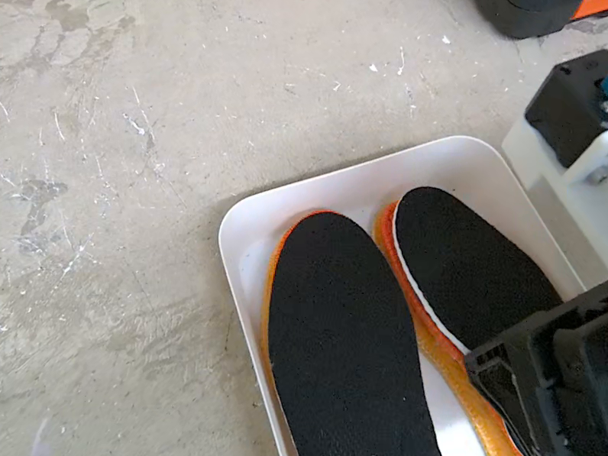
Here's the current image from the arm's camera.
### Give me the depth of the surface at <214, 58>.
0.421 meters

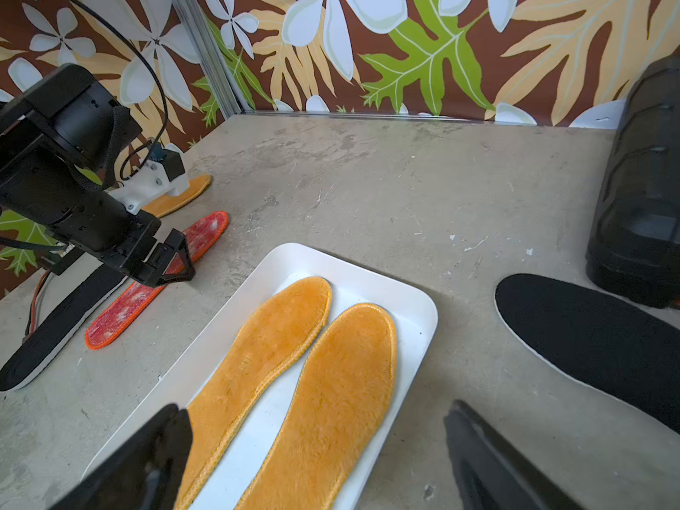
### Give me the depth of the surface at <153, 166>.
0.314 meters

